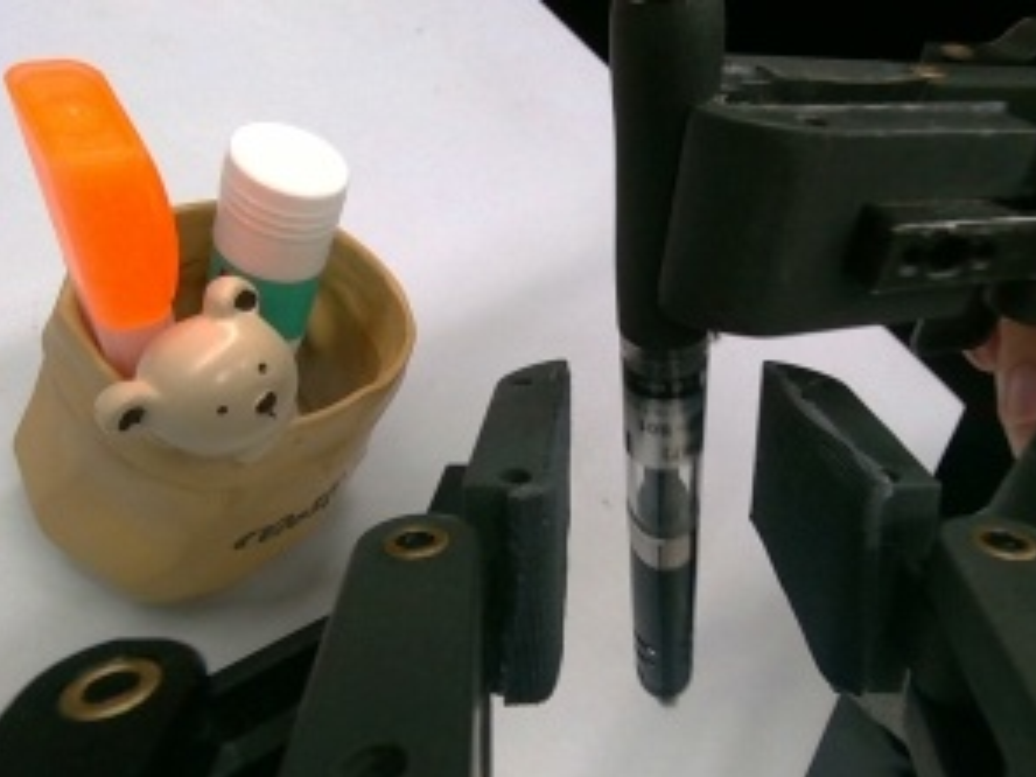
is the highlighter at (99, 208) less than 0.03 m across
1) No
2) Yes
2)
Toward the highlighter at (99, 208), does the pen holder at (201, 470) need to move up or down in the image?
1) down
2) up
2)
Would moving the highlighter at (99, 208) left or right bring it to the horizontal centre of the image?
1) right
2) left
1)
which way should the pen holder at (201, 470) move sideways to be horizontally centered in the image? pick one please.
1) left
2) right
2)
